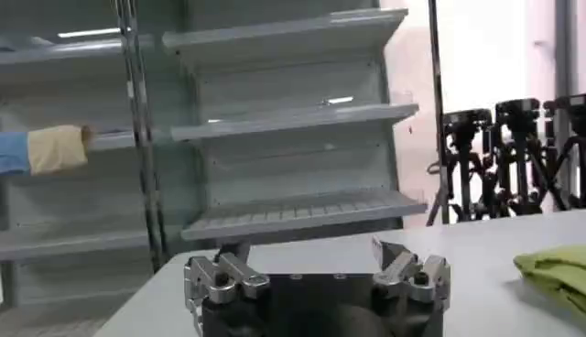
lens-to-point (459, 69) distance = 5.3 feet
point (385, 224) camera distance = 4.7 feet
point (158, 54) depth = 3.5 feet
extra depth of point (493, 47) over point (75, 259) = 0.7 feet
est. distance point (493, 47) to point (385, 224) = 3.8 feet
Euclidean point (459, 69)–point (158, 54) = 4.9 feet
